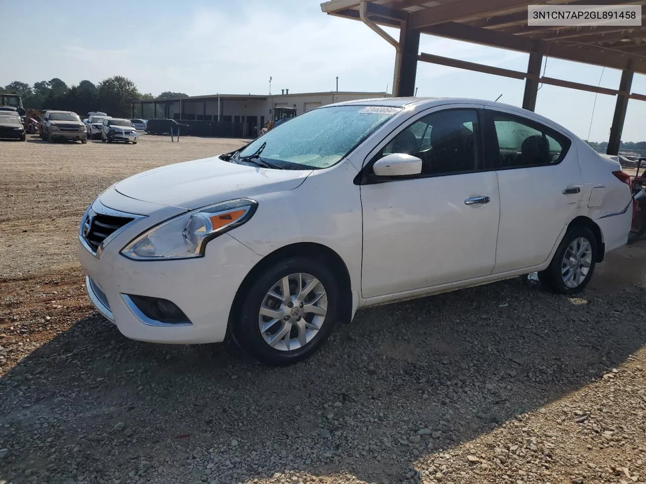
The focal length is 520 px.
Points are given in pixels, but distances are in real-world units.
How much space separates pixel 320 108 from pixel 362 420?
287 cm

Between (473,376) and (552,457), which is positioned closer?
(552,457)

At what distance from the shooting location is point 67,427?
8.97 feet

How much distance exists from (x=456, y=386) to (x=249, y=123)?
61384mm

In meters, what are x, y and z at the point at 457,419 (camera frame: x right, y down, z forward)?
(0.78, 1.03, 2.98)

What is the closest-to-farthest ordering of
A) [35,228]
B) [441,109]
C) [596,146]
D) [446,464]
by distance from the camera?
[446,464] → [441,109] → [35,228] → [596,146]

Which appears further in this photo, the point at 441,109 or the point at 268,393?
the point at 441,109

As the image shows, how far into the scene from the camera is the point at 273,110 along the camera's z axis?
48.5m

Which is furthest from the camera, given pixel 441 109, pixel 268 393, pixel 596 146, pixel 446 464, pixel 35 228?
pixel 596 146

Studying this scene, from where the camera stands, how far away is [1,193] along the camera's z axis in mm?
9422

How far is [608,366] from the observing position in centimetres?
371

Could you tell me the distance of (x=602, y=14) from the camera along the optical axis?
283 inches

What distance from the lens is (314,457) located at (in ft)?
8.57

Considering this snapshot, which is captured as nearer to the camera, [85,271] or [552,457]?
[552,457]

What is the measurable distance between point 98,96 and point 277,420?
271ft

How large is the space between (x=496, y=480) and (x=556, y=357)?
1611 mm

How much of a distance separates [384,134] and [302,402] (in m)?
1.91

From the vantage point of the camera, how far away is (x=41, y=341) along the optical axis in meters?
3.62

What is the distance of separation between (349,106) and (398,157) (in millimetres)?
1156

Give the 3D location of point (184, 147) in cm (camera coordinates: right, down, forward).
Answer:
(-794, -542, 2967)

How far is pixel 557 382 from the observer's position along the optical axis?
3447 millimetres

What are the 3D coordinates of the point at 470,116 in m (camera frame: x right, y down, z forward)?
(1.20, -1.02, 4.19)

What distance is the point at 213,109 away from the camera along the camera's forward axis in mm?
68438
